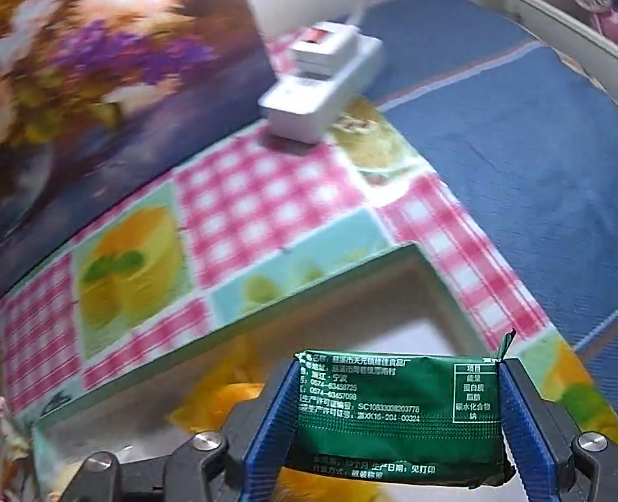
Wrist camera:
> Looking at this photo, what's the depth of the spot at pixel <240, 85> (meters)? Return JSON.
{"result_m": 0.301}
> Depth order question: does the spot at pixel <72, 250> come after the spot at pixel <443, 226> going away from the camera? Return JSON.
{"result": true}
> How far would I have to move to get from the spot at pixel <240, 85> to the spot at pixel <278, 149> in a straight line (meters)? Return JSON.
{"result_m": 0.067}
